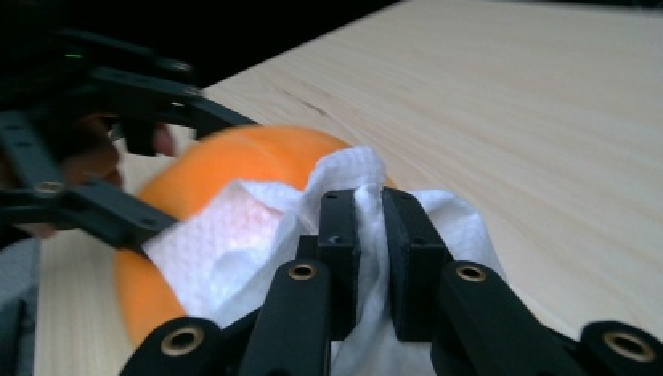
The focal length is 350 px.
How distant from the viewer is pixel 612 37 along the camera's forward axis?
34.5cm

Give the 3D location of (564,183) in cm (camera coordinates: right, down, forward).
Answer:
(14.5, -0.3, 21.6)

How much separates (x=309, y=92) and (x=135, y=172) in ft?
0.641

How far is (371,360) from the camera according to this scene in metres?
0.078

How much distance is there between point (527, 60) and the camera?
13.56 inches

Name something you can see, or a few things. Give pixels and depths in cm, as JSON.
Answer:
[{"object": "wipe", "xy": [256, 238], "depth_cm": 9.7}]

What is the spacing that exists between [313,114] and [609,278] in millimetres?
262

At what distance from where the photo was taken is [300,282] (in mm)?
65

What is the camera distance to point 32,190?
0.386ft

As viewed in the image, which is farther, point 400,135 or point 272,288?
point 400,135

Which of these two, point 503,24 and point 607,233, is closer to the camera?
point 607,233

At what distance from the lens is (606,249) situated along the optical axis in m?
0.178

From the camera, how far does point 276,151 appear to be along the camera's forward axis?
126 millimetres

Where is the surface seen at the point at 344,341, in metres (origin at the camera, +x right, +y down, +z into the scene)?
(0.003, 0.034, 0.076)

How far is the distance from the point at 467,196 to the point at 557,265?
0.065 m

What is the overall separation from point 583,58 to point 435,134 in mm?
175

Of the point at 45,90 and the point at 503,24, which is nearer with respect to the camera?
the point at 45,90

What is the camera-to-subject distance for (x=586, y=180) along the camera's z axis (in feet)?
0.705
